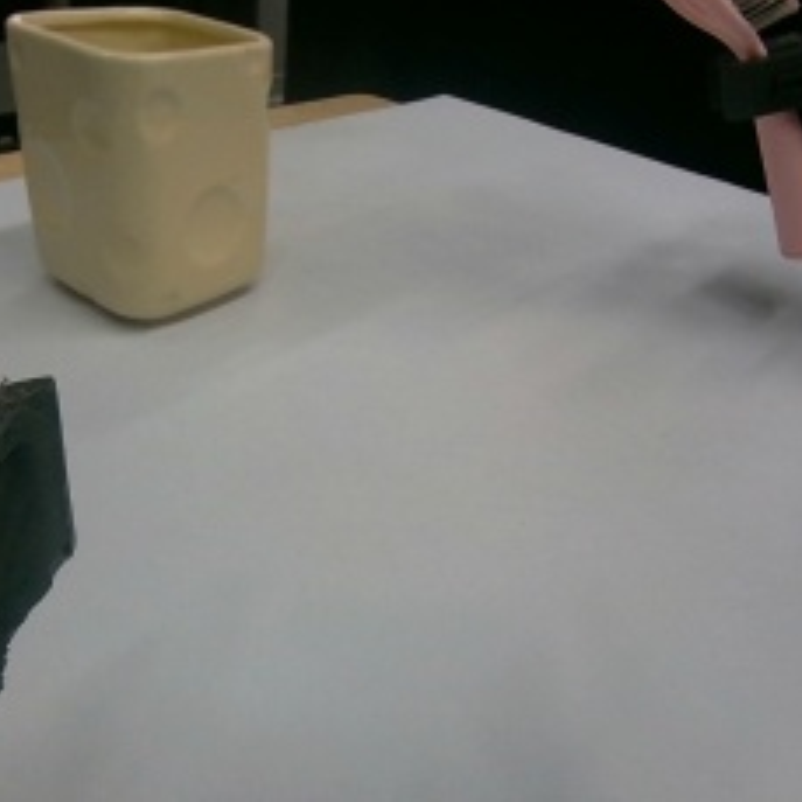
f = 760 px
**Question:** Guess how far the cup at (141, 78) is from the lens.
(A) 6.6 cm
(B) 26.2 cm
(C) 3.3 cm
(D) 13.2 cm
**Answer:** B

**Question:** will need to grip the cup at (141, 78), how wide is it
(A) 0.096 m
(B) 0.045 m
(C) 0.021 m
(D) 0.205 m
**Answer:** A

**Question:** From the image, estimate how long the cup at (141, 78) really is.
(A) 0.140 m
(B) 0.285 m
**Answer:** A

